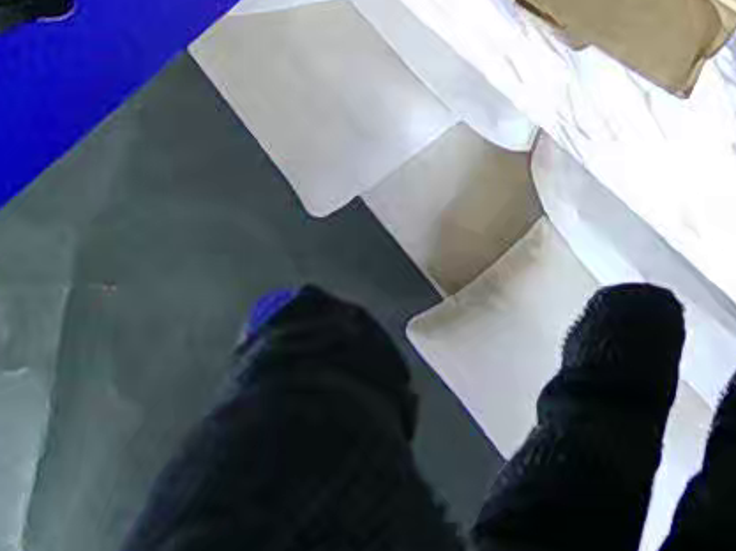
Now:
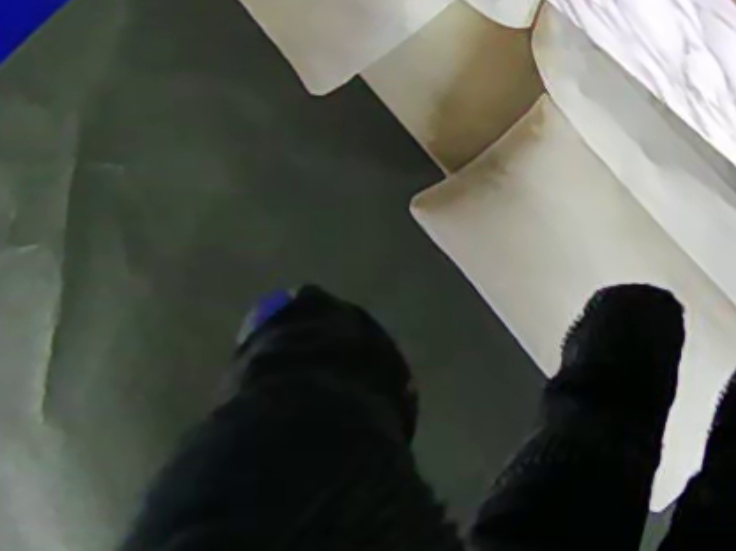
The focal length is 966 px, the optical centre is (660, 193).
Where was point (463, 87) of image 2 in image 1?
[462, 210]
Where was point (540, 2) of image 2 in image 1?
[537, 128]
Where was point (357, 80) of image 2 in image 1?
[357, 202]
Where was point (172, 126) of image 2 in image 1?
[170, 247]
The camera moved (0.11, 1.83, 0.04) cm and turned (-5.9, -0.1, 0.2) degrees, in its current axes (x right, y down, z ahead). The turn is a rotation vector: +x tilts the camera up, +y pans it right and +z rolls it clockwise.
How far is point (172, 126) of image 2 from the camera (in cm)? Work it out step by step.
In image 1: (170, 247)
Lens distortion: small
Without the rotation = (170, 247) rotated by (5.9, 0.1, -0.2) degrees = (172, 149)
Parallax in y = 149 - 126 = 23 px
Pixels from centre = 149 - 193 = -44 px
Depth = (focal length * move down - pixels from centre * move ahead) / parallax = (966 * 1.83 - (-44) * 0.04) / 23 = (1767.78 - (-1.76)) / 23 = 1769.54 / 23 = 76.9 cm
